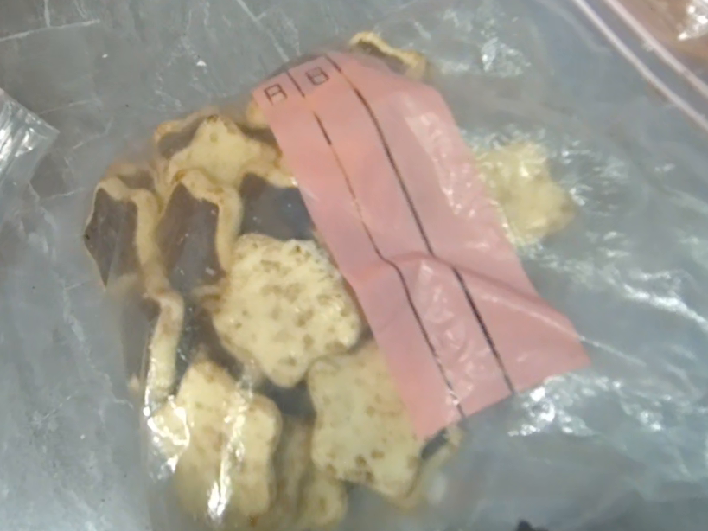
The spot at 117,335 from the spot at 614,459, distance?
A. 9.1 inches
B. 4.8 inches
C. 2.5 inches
B
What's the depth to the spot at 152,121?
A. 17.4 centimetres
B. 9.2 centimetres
A
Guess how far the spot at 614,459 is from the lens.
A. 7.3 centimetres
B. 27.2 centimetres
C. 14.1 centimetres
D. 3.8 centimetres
C
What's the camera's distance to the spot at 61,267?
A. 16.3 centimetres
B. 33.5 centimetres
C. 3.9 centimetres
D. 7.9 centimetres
A
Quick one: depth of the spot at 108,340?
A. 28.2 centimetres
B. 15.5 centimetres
B
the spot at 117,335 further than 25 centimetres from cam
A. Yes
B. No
B
